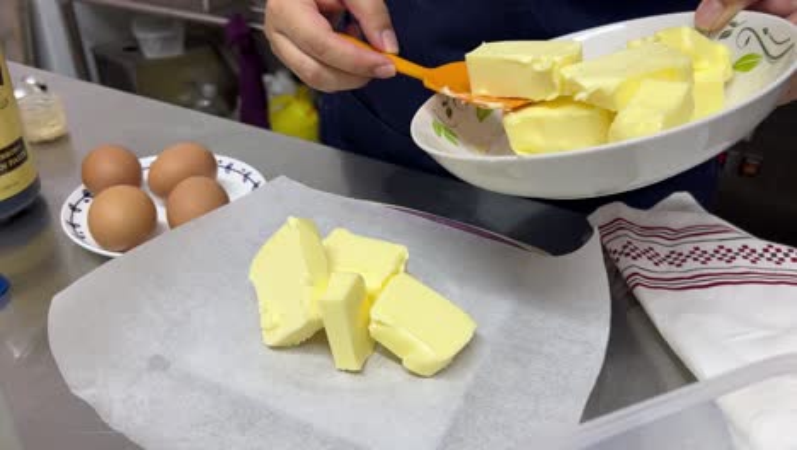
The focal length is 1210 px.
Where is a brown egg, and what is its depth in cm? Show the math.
Position in the image: (179, 166)
Edges: (147, 181), (212, 154)
Apparent size = √((212 - 147)² + (181 - 154)²) = 70 px
True size ≈ 5.6 cm
Distance from the camera = focal length · true size / apparent size = 1210 · 5.6 / 70 = 96.8 cm
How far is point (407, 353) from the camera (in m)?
0.786
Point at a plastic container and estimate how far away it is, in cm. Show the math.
Position in the image: (159, 36)
Edges: (131, 28), (184, 45)
Apparent size = √((184 - 131)² + (45 - 28)²) = 56 px
True size ≈ 8.0 cm
Distance from the camera = focal length · true size / apparent size = 1210 · 8.0 / 56 = 172.9 cm
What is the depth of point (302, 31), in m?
0.855
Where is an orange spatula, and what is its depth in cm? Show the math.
Position in the image: (447, 80)
Edges: (341, 36), (521, 106)
Apparent size = √((521 - 341)² + (106 - 36)²) = 193 px
True size ≈ 13.4 cm
Distance from the camera = focal length · true size / apparent size = 1210 · 13.4 / 193 = 84.0 cm
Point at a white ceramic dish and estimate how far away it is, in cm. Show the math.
Position in the image: (84, 200)
Edges: (62, 225), (259, 173)
Apparent size = √((259 - 62)² + (225 - 173)²) = 204 px
True size ≈ 16.5 cm
Distance from the camera = focal length · true size / apparent size = 1210 · 16.5 / 204 = 97.9 cm
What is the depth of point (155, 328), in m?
0.827
